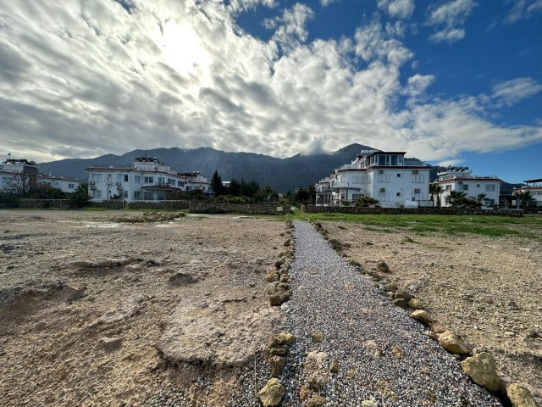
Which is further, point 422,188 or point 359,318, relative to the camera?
point 422,188

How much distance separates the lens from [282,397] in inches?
135

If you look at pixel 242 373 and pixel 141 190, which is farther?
pixel 141 190

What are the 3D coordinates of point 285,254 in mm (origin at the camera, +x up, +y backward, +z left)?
(-2286, -11047, -661)

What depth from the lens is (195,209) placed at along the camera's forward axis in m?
41.6

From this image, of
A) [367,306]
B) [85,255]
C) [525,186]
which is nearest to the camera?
[367,306]

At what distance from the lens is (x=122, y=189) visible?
5847cm

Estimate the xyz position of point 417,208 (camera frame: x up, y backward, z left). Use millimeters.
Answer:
(-725, -38562, -22884)

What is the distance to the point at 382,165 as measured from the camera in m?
47.4

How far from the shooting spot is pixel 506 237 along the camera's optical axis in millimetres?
18172

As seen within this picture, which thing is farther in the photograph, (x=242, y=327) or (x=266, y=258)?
(x=266, y=258)

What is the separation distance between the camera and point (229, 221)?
27703 mm

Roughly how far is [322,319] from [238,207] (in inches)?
1389

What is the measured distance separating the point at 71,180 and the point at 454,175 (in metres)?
108

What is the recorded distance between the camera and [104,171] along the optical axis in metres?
58.4

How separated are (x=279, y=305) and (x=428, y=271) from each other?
667 cm

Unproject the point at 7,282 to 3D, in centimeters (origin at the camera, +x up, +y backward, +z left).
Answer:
(-244, -762, 812)

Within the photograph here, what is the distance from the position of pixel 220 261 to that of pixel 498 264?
39.1 feet

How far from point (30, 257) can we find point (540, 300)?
18.5 metres

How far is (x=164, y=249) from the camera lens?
1297 centimetres

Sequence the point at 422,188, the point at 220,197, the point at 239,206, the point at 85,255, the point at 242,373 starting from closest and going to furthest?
the point at 242,373
the point at 85,255
the point at 239,206
the point at 422,188
the point at 220,197

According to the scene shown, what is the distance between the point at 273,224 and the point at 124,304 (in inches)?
747

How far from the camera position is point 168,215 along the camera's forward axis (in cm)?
3234
